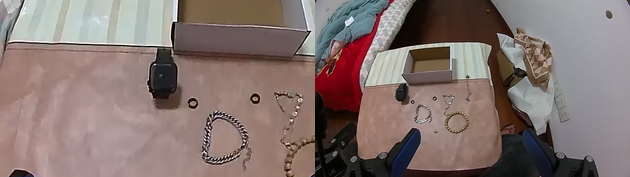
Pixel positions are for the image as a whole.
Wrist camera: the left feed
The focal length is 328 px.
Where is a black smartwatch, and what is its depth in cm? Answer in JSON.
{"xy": [163, 78], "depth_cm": 39.3}
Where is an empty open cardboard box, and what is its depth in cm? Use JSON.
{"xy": [240, 41], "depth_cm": 42.8}
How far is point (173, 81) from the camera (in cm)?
39.6
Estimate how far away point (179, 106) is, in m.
0.425
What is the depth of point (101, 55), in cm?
45.5
